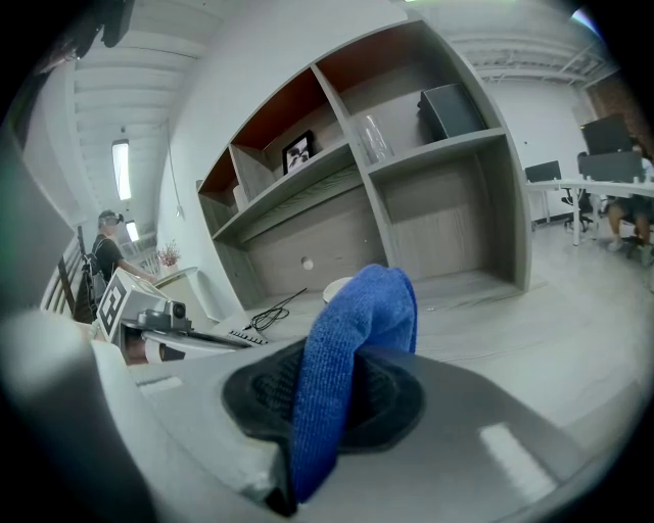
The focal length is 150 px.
<question>Estimate the camera's range to point column 405, row 170.</question>
<answer>28.1 cm</answer>
<question>What's the range from the camera to point column 412, row 153?</question>
<answer>19.3 cm</answer>
<question>Please compute the straight-line distance between point column 224, row 358 and point column 290, row 123.</question>
<answer>55.9 cm</answer>
<question>How much farther from the camera is point column 246, row 320 than point column 364, row 292?</question>
<answer>42.3 cm</answer>
<question>nearer the camera? point column 224, row 358 or point column 290, row 123</question>
<answer>point column 224, row 358</answer>
<question>Taking 18 cm as the threshold, is point column 258, row 324 beyond it from the camera? Answer yes or no.</question>
<answer>yes</answer>
<question>If you measured straight from point column 364, row 292 to point column 405, row 170 with a ruler, what would you get?</question>
<answer>32.0 cm</answer>
